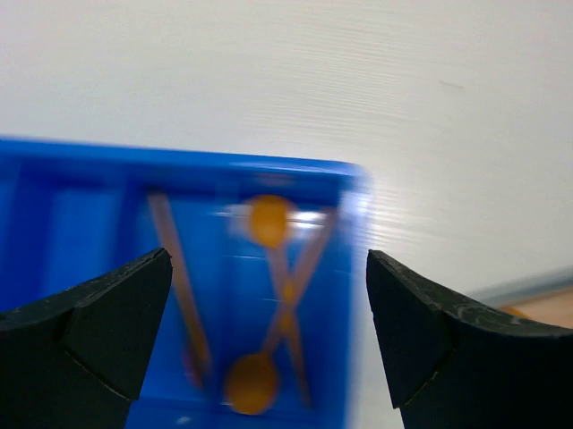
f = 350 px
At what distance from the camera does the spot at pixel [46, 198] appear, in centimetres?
About 28.2 centimetres.
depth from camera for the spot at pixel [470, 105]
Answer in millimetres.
The spot at pixel [470, 105] sits about 316 millimetres away.
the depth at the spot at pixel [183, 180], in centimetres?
I'd estimate 27.2 centimetres.
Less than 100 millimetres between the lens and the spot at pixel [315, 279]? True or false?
false
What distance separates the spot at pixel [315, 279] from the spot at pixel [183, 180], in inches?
About 5.3 inches, straight-line.
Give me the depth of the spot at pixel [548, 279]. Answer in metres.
Around 0.295 metres.
